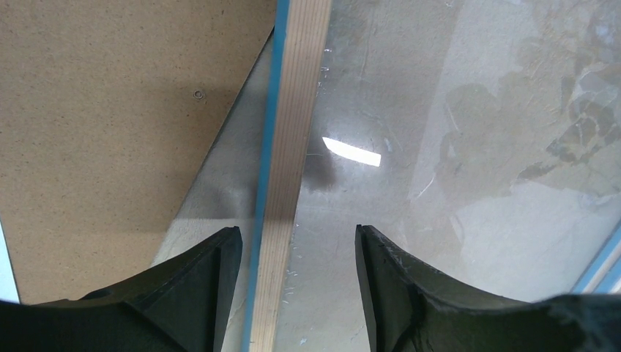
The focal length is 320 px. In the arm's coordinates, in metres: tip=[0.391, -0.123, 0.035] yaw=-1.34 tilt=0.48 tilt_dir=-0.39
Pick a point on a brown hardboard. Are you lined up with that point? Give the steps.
Brown hardboard: at (108, 130)
Where the gripper would land: (297, 228)
Error right in the picture ≈ -0.071 m
Error up in the picture ≈ 0.051 m
Picture right, in the arm's axes = (cos(yaw), sin(yaw)) = (cos(-1.34), sin(-1.34)) = (0.229, -0.973)
Picture up, in the arm's axes = (-sin(yaw), cos(yaw)) = (0.973, 0.229)
Move = error right × picture right + error up × picture up = -0.071 × (0.229, -0.973) + 0.051 × (0.973, 0.229) = (0.033, 0.081) m
Goal = tip + move = (0.391, -0.123) + (0.033, 0.081) = (0.424, -0.042) m
Length of the move = √(0.033² + 0.081²) = 0.087 m
Lined up (within 0.02 m)? 0.087 ≥ 0.02, so no
